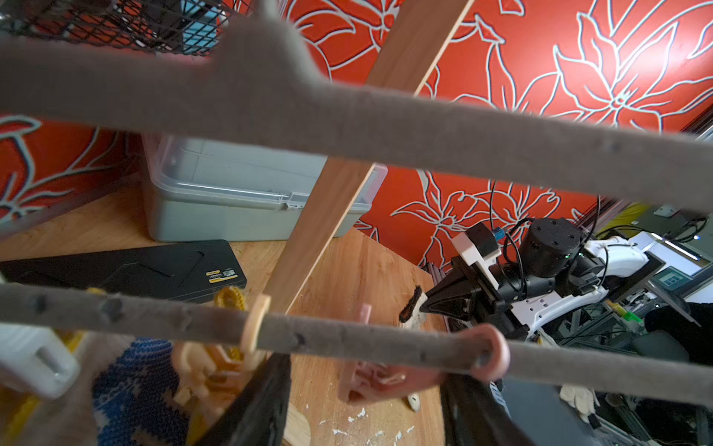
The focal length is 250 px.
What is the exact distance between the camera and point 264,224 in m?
0.44

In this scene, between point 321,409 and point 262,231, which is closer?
point 321,409

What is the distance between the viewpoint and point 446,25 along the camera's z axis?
123 mm

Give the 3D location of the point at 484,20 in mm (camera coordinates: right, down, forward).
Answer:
(276, -408, 557)

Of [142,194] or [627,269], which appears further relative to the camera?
[627,269]

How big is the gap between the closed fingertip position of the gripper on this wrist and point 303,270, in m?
0.12

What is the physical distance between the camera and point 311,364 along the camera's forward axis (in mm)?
367

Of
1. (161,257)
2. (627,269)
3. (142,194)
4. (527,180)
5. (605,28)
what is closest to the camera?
(527,180)

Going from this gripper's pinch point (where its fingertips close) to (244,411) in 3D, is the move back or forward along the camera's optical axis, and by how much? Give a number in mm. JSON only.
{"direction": "back", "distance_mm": 32}

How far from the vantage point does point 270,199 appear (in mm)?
395

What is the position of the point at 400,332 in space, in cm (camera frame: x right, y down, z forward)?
(1.2, 3.1, 7.2)

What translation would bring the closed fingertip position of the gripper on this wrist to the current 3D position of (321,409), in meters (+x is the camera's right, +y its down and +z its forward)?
(-0.052, 0.189, 0.236)

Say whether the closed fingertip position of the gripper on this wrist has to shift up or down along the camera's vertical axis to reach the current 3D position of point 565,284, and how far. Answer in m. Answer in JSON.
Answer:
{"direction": "down", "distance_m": 0.048}

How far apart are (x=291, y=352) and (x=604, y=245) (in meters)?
0.53

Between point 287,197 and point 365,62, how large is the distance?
39.7 centimetres

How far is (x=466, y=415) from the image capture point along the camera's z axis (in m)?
0.07

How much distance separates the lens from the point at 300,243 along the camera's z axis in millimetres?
196

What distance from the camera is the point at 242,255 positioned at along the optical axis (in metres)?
0.43

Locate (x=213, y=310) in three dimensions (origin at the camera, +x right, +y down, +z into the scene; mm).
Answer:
(-43, 26, 73)

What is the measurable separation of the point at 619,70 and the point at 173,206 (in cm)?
94.6

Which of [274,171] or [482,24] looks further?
[482,24]

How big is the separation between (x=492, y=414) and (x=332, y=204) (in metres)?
0.14

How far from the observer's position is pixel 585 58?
0.58 m

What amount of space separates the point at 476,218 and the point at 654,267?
1.217 feet

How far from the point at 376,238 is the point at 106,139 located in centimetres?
65.2

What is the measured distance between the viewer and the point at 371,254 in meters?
0.69

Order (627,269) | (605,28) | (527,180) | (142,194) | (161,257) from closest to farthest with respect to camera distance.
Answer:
(527,180) < (161,257) < (142,194) < (627,269) < (605,28)
